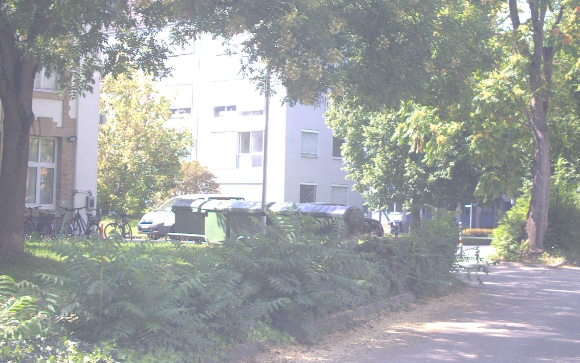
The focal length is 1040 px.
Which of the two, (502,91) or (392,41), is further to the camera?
(502,91)

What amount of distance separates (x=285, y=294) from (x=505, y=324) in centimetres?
448

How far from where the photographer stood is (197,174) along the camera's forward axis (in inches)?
2273

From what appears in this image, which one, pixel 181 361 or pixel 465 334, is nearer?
pixel 181 361

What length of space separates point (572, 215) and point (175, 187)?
75.8 ft

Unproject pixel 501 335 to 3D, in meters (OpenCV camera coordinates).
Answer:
(2.55, 1.87, 12.34)

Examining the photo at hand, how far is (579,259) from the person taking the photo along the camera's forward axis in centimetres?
2793

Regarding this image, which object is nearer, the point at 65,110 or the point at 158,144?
the point at 65,110

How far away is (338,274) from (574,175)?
27423mm

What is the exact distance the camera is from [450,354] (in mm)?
10643

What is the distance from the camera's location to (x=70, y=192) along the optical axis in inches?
1278

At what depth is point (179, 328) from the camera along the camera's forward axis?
8.56 metres

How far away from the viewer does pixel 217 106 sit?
6337 centimetres

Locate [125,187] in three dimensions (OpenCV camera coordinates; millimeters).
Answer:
(-8105, 457, 51520)

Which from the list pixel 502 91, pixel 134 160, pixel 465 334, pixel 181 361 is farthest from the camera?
pixel 134 160

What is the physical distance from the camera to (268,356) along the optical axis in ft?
31.3

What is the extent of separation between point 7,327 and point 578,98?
24.2 metres

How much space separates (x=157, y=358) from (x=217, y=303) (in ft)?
3.91

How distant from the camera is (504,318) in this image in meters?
14.5

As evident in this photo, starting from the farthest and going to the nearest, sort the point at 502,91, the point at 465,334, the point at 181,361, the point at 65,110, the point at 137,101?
1. the point at 137,101
2. the point at 65,110
3. the point at 502,91
4. the point at 465,334
5. the point at 181,361

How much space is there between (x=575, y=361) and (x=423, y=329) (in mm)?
2404

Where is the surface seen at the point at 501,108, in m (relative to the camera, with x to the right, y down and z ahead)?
(5.68, -1.82, 27.48)

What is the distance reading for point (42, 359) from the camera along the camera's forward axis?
6958 millimetres
